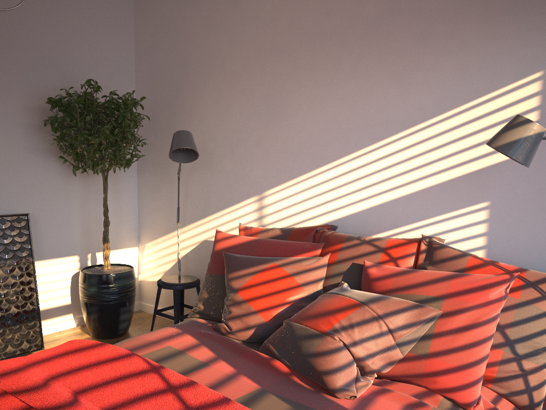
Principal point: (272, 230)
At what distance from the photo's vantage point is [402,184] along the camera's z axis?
2779 millimetres

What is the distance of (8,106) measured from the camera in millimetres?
3468

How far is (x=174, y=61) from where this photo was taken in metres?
3.92

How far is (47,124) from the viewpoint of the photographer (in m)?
3.42

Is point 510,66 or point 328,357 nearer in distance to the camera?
point 328,357

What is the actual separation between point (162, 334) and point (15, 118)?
2.24 m

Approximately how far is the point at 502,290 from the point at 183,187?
270 centimetres

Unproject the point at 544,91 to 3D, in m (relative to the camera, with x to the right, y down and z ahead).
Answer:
(1.31, -0.68, 2.29)

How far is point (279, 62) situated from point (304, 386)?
7.35ft

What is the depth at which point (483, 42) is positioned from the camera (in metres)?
2.43

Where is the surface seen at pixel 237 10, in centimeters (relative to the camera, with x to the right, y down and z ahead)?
(-26, -160, 345)

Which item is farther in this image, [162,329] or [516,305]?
[162,329]

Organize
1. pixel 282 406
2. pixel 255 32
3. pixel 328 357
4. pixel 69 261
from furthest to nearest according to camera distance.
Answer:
1. pixel 69 261
2. pixel 255 32
3. pixel 328 357
4. pixel 282 406

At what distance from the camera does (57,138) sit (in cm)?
349

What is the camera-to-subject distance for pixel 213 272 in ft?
9.38

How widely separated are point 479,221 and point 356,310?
99cm

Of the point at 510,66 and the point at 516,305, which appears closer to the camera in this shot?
the point at 516,305

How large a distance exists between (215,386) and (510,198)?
1.74m

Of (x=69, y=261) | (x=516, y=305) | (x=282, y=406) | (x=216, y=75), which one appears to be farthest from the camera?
(x=69, y=261)

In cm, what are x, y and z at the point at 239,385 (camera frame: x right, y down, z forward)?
(-13, 61, 186)

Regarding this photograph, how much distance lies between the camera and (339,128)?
118 inches

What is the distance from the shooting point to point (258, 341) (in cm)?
239

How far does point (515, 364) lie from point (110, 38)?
12.7ft
